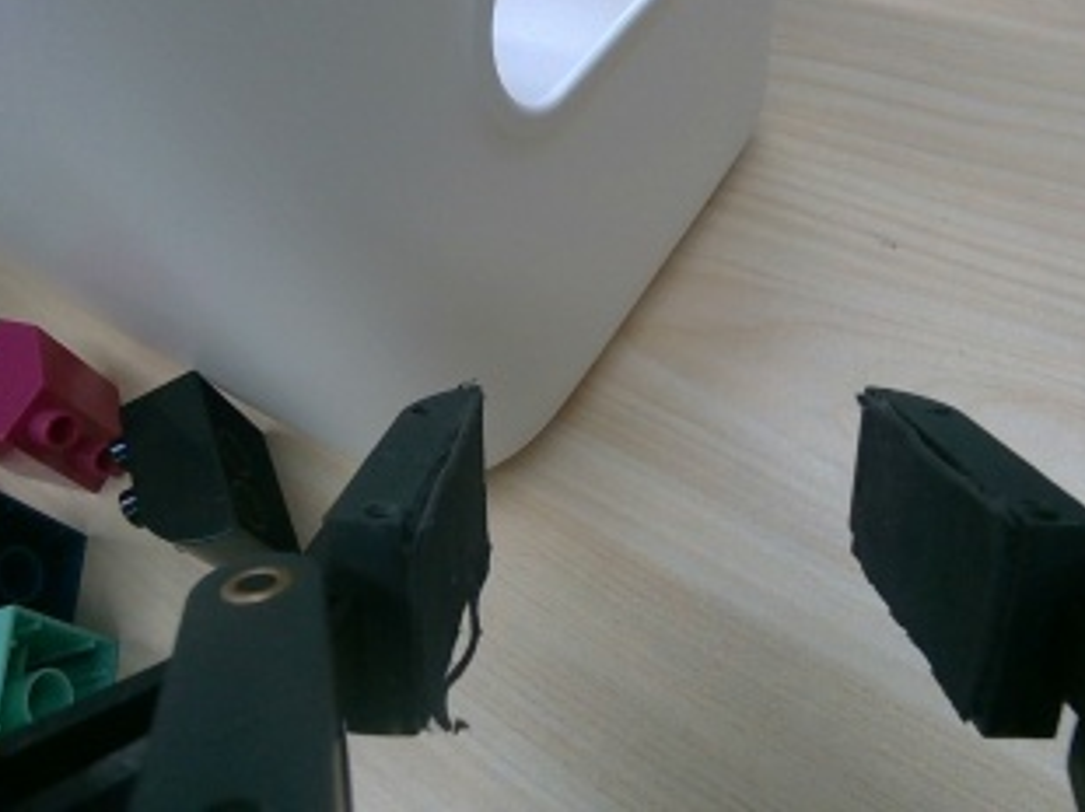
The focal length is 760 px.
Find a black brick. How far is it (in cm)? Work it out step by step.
Pixel: (194, 463)
Opposite edges: (119, 499), (266, 453)
Span in pixels = √((266 - 119)² + (499 - 453)²) = 154 px
True span ≈ 3.4 cm
Depth = focal length · true span / span in pixels = 760 · 3.4 / 154 = 16.8 cm
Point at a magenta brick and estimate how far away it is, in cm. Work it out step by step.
Pixel: (19, 400)
Opposite edges: (10, 460), (65, 350)
Span in pixels = √((65 - 10)² + (460 - 350)²) = 123 px
True span ≈ 3.2 cm
Depth = focal length · true span / span in pixels = 760 · 3.2 / 123 = 19.8 cm
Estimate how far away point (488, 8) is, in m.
0.101
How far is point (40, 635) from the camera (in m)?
0.160
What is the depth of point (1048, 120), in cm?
22.3
